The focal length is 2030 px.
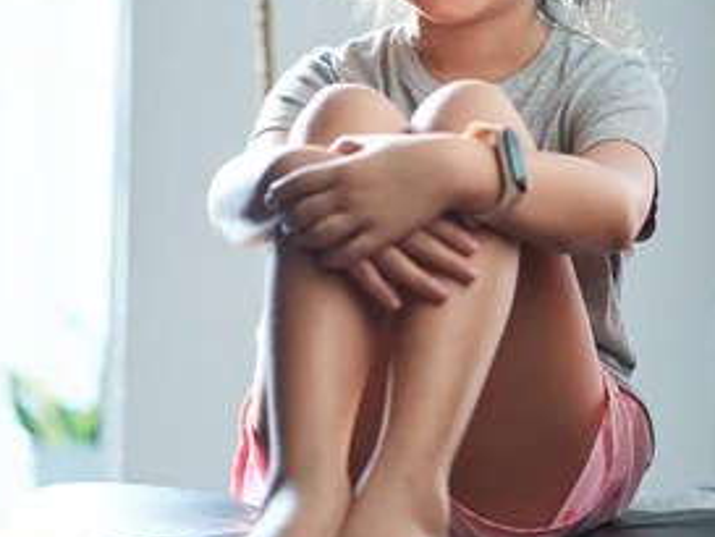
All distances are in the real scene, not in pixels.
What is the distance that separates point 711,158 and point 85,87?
1.13 metres

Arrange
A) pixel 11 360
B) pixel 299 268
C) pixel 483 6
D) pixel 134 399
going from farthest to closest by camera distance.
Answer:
pixel 11 360, pixel 134 399, pixel 483 6, pixel 299 268

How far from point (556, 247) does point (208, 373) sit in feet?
4.57

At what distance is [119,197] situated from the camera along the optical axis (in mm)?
2711

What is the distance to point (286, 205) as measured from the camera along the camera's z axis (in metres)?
1.27

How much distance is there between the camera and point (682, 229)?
2632 millimetres

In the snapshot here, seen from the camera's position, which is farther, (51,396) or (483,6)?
(51,396)

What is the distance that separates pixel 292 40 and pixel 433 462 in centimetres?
145

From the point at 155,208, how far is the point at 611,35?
102cm

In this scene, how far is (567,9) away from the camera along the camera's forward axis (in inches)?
71.2

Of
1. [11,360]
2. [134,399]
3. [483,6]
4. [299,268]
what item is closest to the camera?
[299,268]

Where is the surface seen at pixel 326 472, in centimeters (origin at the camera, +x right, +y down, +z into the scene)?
(-2, 12, 125)

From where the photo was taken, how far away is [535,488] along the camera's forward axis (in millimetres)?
1473

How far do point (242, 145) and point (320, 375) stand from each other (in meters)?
1.41

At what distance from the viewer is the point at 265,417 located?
4.37 ft

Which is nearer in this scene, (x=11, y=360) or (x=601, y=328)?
(x=601, y=328)

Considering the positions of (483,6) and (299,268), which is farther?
(483,6)

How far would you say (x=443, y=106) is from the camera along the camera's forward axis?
132 cm

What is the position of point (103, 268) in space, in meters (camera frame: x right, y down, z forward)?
(-0.42, 0.00, 3.35)

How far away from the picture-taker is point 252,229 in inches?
52.4

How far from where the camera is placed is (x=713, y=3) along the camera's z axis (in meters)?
2.60

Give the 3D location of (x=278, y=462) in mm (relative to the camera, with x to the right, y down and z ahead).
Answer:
(-48, 120, 1259)

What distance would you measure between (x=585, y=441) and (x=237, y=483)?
0.32 metres
